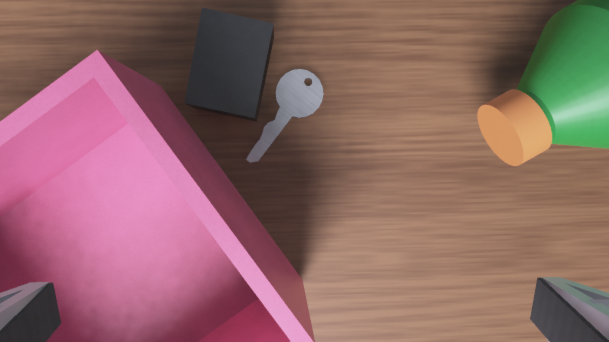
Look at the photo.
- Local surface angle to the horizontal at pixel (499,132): 90 deg
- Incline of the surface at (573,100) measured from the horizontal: 34 deg
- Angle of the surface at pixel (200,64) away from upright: 90 deg
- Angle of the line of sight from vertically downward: 4 deg
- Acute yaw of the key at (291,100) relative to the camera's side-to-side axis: 61 deg
